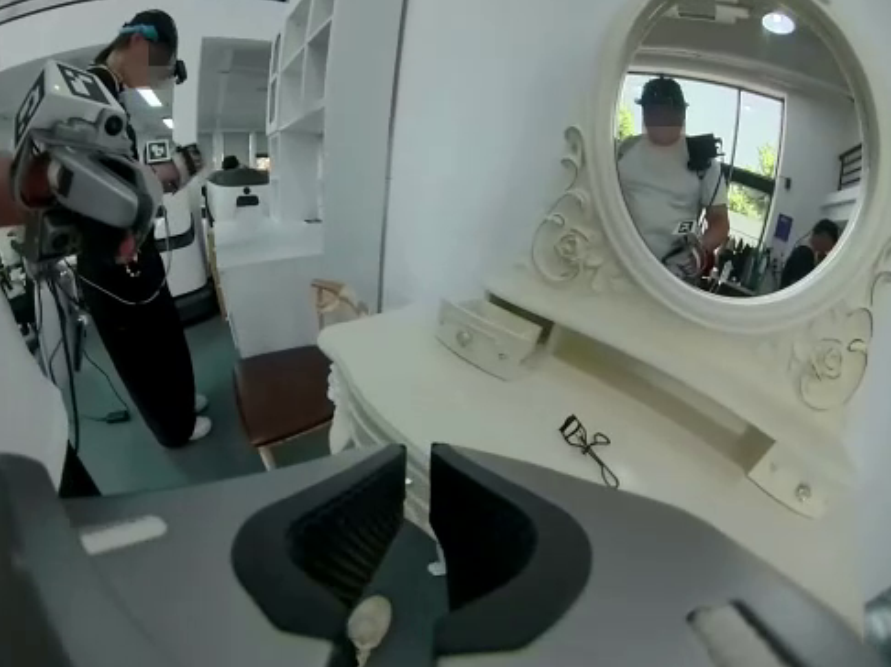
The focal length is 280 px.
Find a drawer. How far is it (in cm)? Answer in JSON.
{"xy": [490, 332], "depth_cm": 44.8}
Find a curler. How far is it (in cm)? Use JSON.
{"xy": [587, 446], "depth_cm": 32.8}
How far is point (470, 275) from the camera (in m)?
0.840
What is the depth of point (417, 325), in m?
0.578
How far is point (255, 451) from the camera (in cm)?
104.6
